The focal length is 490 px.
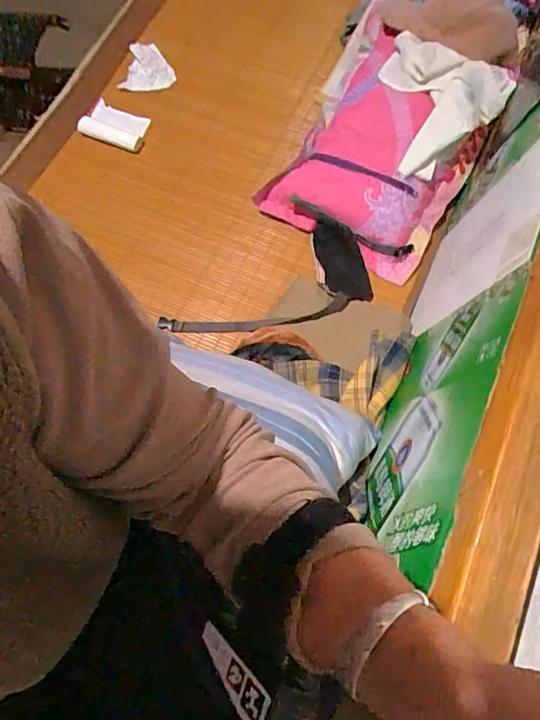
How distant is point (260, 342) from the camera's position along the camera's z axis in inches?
33.58

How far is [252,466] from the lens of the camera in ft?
0.923

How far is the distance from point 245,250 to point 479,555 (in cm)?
72.3

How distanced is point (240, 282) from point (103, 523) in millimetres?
718

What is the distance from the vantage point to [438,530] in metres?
0.448

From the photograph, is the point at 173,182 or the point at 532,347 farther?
the point at 173,182

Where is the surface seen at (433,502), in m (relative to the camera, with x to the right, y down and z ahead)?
(0.162, 0.141, 0.484)

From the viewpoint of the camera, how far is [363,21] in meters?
1.054

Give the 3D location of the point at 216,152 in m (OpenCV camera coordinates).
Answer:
(-0.116, -0.450, 1.057)

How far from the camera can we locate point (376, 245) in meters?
0.931

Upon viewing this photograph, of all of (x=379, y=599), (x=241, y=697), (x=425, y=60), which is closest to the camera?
(x=379, y=599)

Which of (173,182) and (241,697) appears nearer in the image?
(241,697)

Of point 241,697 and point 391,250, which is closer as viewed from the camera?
point 241,697

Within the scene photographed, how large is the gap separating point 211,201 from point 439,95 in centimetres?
48.2

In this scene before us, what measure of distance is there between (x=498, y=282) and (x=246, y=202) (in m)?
0.571

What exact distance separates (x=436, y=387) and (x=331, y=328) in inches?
10.69

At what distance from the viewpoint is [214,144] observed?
1063mm

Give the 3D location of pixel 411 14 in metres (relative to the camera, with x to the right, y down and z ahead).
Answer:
(0.297, -0.723, 1.021)

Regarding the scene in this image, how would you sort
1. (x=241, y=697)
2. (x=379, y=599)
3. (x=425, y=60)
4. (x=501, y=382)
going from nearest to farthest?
(x=379, y=599)
(x=241, y=697)
(x=501, y=382)
(x=425, y=60)

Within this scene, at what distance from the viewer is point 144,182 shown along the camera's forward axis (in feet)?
3.412

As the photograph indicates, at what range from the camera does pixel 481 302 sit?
0.599m

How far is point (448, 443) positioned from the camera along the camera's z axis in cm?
51.4

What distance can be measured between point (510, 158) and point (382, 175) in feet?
0.697
